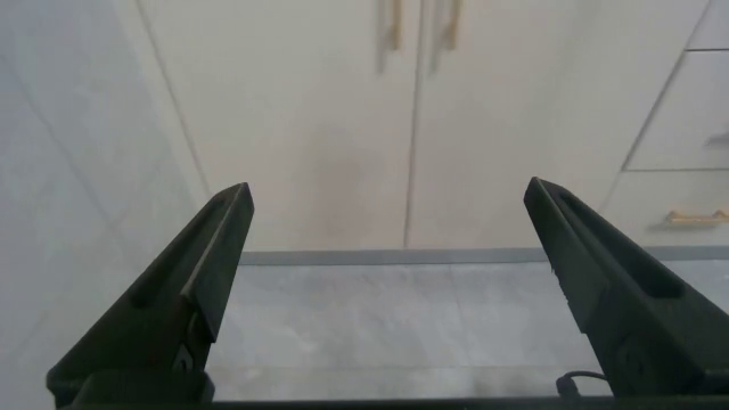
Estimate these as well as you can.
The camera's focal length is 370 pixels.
(1) How far back from the lens is the floor at pixel (376, 325) in inches?
Solution: The floor at pixel (376, 325) sits about 32 in away.
(2) point (535, 253) further from lens than point (302, 207)
(Y/N)
Solution: Y
(3) Which sits in front relative to the camera, point (278, 294) or point (481, 47)?
Solution: Looks like point (481, 47).
(4) Point (24, 347) — depth in inches?
Solution: Maybe 16 in.
(5) From this vantage point, how far off is point (467, 89) in inches?
Solution: Around 24 in.
(6) i need the depth for point (257, 85)
In inches, please.
Solution: That's 23 in.
(7) Measure point (467, 89) to the floor at pixel (376, 325), straight line. In inches, please.
Solution: approx 21 in
(8) If you stretched a string from point (257, 85) straight to point (278, 294), how long would it be in inches?
Solution: About 19 in.
